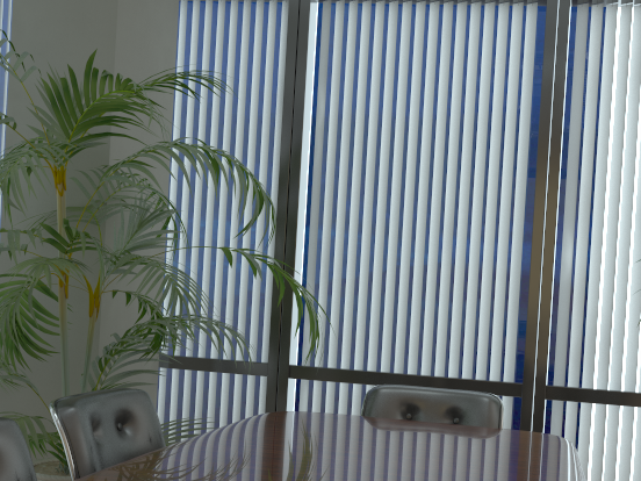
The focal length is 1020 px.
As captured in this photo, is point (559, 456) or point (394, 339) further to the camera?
point (394, 339)

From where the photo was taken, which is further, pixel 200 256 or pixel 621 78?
pixel 200 256

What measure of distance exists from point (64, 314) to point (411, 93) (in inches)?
102

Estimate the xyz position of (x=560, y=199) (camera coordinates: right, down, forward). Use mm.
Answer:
(1393, -240, 5879)

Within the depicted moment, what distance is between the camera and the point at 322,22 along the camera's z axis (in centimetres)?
625

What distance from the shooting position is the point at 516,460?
356cm

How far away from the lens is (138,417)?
4090 millimetres

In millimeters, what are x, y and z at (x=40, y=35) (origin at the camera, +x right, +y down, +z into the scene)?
(-1484, -1085, 5625)

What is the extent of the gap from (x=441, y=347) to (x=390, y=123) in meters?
1.36

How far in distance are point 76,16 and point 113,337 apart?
1714mm

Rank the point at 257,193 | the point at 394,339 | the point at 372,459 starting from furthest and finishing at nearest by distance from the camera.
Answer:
the point at 394,339, the point at 257,193, the point at 372,459

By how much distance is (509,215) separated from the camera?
589 centimetres

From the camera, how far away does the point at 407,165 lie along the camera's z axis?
20.0ft

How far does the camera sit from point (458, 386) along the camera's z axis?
5.86 m

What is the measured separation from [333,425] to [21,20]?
295cm

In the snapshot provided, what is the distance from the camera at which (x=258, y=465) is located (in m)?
3.28

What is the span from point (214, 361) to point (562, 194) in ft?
7.57

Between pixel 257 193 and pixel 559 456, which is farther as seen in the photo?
pixel 257 193

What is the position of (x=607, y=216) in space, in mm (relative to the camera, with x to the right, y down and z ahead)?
(1649, -137, 5784)

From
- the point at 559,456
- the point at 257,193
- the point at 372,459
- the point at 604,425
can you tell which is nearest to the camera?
the point at 372,459

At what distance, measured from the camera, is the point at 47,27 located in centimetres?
561

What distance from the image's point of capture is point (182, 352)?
253 inches

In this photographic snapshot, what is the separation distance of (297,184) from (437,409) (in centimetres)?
196
